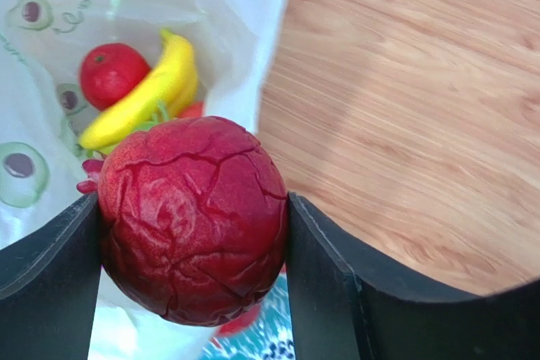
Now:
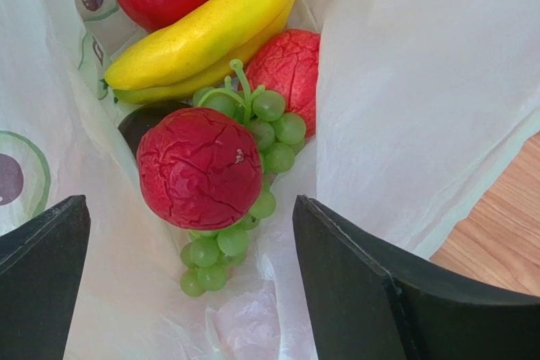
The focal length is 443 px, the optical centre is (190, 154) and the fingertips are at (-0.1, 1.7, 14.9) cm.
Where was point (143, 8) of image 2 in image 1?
[99, 96]
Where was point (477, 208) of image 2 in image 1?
[343, 199]
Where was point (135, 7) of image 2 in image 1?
[94, 97]
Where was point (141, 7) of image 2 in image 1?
[98, 96]
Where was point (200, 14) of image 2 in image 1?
[134, 93]
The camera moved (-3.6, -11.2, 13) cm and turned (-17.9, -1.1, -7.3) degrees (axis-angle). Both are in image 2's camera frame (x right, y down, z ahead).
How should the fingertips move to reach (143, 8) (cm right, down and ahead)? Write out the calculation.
Match in image 1: (99, 96)
Lens distortion: small
Without the rotation = (99, 96) rotated by (17.9, 1.1, 7.3) degrees = (117, -67)
Parallax in y = -67 − 8 = -75 px
Pixels from centre = -67 − 154 = -221 px
Depth = (focal length × move down − pixels from centre × move ahead) ÷ parallax = (443 × (-11.2) − (-221) × 13) ÷ (-75) = (-4961.6 − (-2873)) ÷ (-75) = -2088.6 ÷ (-75) = 27.8 cm
Right of the camera = (x − centre x) × depth ÷ focal length = (143 − 190) × 27.8 ÷ 443 = -2.9 cm
Down from the camera = (y − centre y) × depth ÷ focal length = (8 − 154) × 27.8 ÷ 443 = -9.2 cm
From the fingertips = (right, down, depth) − fingertips = (-2.9, -9.2, 27.8) − (-0.1, 1.7, 14.9) = (-2.8, -10.9, 12.9) cm
Would closing now pinch that exact spot? no
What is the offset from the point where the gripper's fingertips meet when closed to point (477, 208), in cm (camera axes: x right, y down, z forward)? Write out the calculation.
Match in image 1: (343, 199)
Lens distortion: small
Without the rotation = (343, 199) rotated by (17.9, 1.1, 7.3) degrees = (356, 80)
Parallax in y = 80 − 208 = -128 px
Pixels from centre = 80 − 154 = -74 px
Depth = (focal length × move down − pixels from centre × move ahead) ÷ parallax = (443 × (-11.2) − (-74) × 13) ÷ (-128) = (-4961.6 − (-962)) ÷ (-128) = -3999.6 ÷ (-128) = 31.2 cm
Right of the camera ≈ 20.4 cm
Down from the camera ≈ 3.8 cm
From the fingertips = (right, down, depth) − fingertips = (20.4, 3.8, 31.2) − (-0.1, 1.7, 14.9) = (20.5, 2.1, 16.3) cm
Would closing now pinch that exact spot? no
